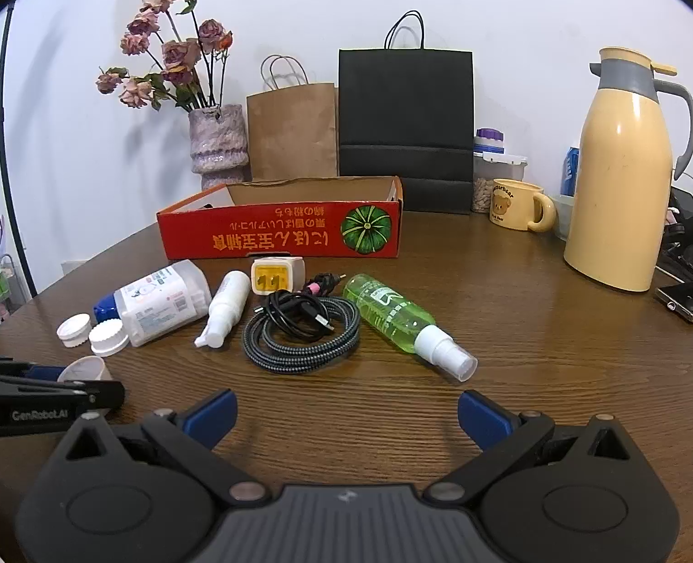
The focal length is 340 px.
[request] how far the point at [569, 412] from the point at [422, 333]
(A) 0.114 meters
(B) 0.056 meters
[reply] A
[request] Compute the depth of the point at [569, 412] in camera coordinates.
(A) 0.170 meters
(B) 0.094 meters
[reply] A
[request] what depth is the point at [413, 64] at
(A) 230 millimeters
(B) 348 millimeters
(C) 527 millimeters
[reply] C
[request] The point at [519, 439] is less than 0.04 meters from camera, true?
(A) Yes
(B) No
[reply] B
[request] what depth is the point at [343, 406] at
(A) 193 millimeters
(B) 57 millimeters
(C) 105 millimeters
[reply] A
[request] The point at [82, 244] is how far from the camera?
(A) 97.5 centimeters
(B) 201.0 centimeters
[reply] A
